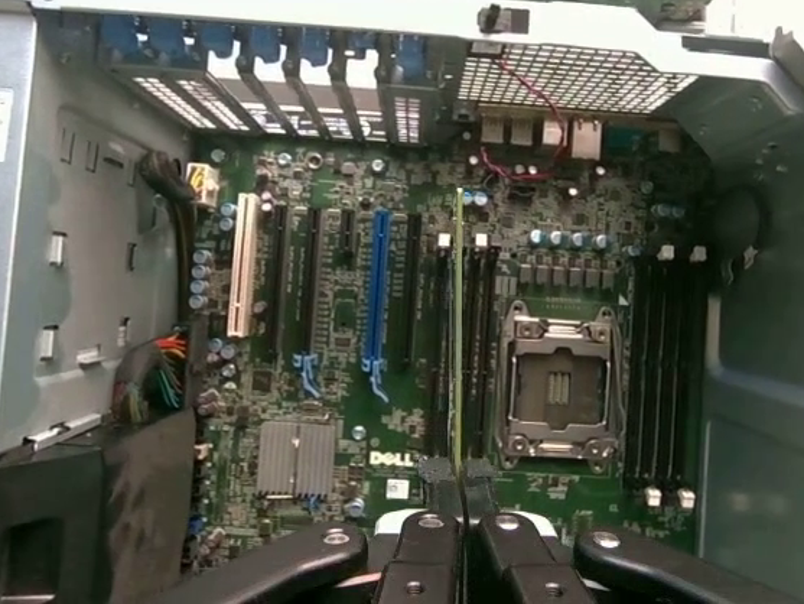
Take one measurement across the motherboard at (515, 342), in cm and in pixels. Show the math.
Physical size ≈ 30.6 cm
Opposite edges: (208, 351), (701, 337)
Size in the image = √((701 - 208)² + (351 - 337)²) = 493 px
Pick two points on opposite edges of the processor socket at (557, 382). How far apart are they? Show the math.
Physical size ≈ 8.5 cm
Opposite edges: (554, 458), (561, 319)
Size in the image = √((561 - 554)² + (458 - 319)²) = 139 px
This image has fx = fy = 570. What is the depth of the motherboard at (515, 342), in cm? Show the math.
Distance = focal length × physical size / size in the image = 570 × 30.6 / 493 = 35.4 cm
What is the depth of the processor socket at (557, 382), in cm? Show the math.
Distance = focal length × physical size / size in the image = 570 × 8.5 / 139 = 34.9 cm
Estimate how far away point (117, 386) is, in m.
0.28
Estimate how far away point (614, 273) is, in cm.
35.5
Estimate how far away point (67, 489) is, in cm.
22.1
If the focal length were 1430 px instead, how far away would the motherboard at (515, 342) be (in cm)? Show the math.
Distance = focal length × physical size / size in the image = 1430 × 30.6 / 493 = 88.8 cm
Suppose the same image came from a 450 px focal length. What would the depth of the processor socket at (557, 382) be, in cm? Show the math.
Distance = focal length × physical size / size in the image = 450 × 8.5 / 139 = 27.5 cm
